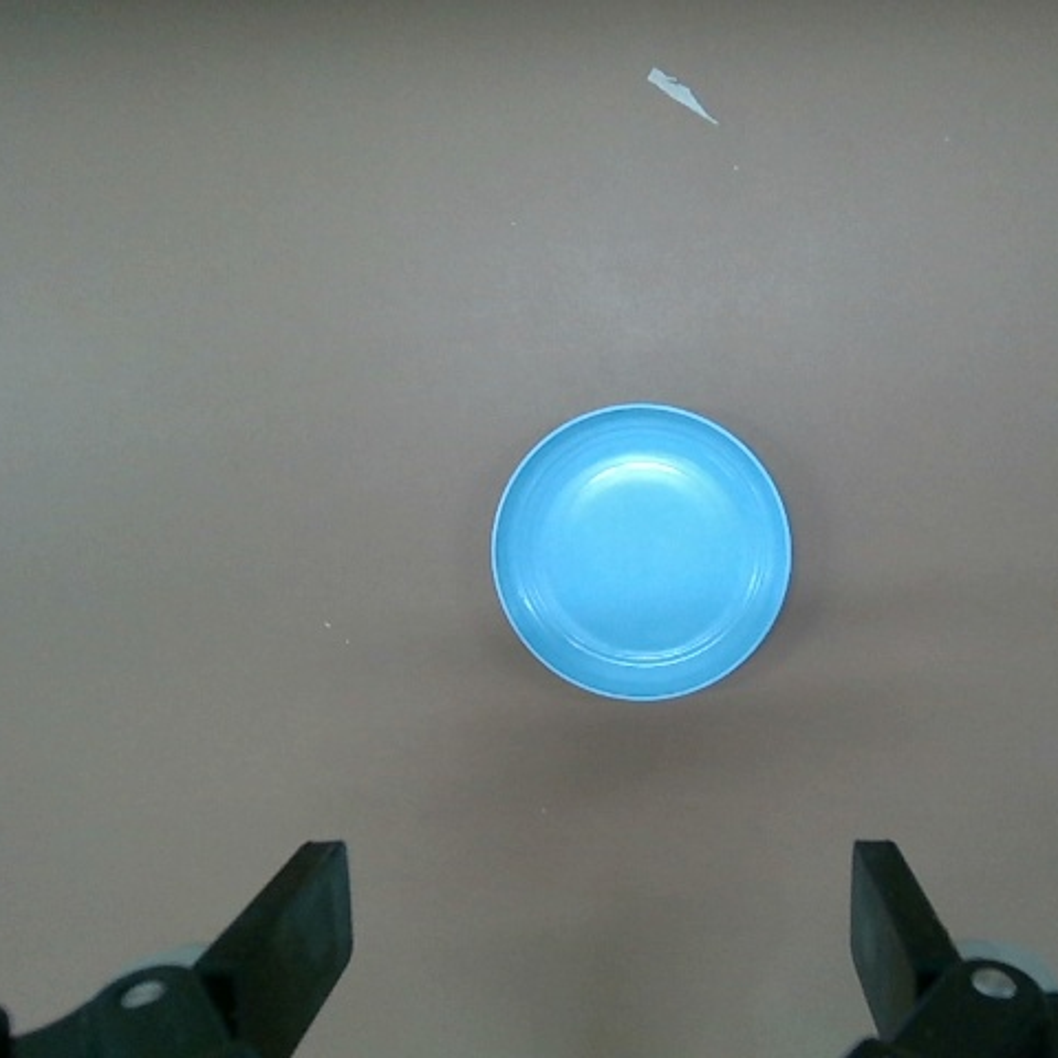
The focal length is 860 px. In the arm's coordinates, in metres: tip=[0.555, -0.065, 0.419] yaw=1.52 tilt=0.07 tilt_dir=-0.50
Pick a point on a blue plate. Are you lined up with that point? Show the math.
Blue plate: at (642, 541)
Where the gripper would land: (661, 536)
Gap right in the image ≈ -0.013 m
Gap up in the image ≈ -0.004 m
Image right, in the arm's axes = (cos(yaw), sin(yaw)) = (cos(1.52), sin(1.52)) = (0.051, 0.999)
Image up, in the arm's axes = (-sin(yaw), cos(yaw)) = (-0.999, 0.051)
Move = gap right · image right + gap up · image up = -0.013 · (0.051, 0.999) + (-0.004) · (-0.999, 0.051) = (0.003, -0.013) m
New position = tip + move = (0.555, -0.065) + (0.003, -0.013) = (0.558, -0.078) m
Distance to move = √(0.003² + (-0.013)²) = 0.013 m
Lined up (within 0.02 m)? 0.013 < 0.02, so yes
